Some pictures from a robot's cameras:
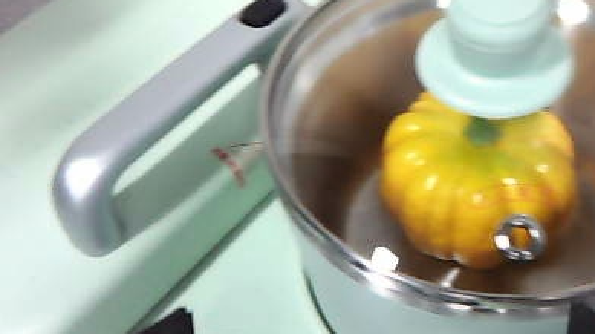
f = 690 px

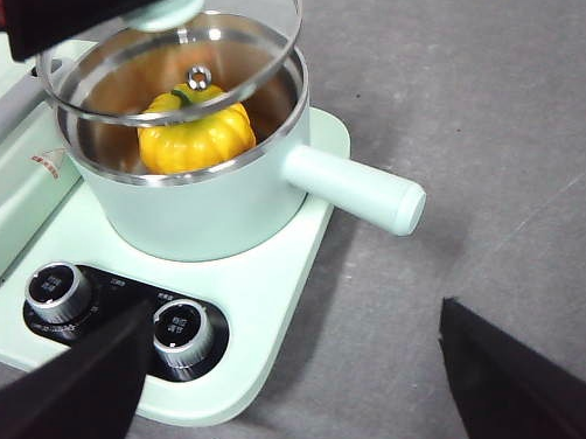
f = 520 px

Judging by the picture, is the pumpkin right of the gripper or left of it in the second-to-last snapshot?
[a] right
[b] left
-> a
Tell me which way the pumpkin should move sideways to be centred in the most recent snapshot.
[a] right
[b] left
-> a
